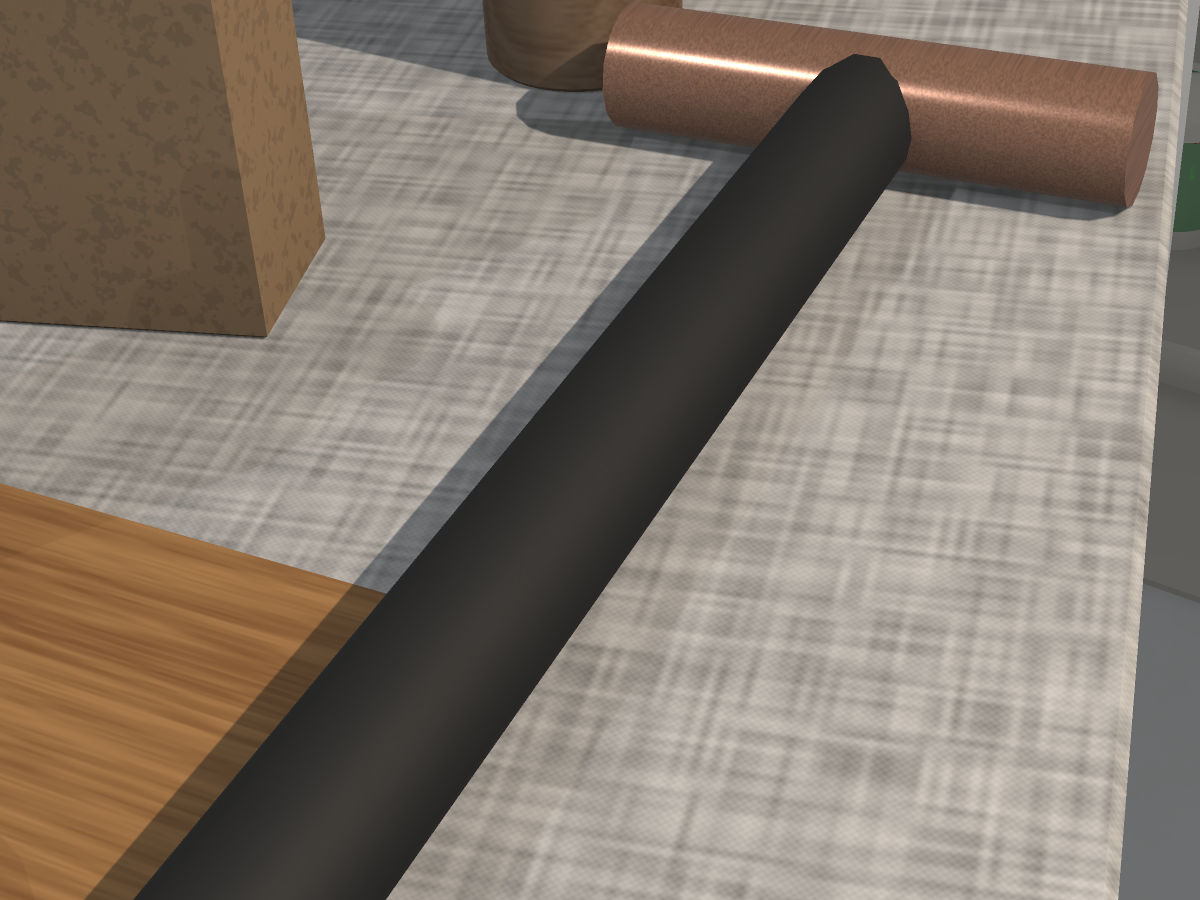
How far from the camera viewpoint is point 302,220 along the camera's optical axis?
40.9 cm

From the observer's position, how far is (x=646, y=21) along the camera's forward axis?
1.446 ft

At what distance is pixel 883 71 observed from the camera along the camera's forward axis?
0.419 m

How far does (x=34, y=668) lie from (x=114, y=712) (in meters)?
0.018

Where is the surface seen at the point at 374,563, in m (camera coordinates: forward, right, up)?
(0.337, -0.036, -0.018)

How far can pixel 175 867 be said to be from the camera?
252 millimetres

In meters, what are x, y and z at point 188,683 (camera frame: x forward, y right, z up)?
(0.315, -0.061, -0.035)

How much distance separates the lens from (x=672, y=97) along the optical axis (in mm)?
438

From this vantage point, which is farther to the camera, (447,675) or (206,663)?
(206,663)

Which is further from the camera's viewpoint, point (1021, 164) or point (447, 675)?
point (1021, 164)

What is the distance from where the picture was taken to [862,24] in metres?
0.496

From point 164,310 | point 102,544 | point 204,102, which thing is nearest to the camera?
point 102,544

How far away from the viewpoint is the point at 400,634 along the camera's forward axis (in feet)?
0.927

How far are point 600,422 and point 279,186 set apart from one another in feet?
0.343

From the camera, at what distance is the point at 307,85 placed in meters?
0.484

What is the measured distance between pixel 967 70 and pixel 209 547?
178 mm

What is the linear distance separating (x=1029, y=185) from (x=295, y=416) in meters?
0.153

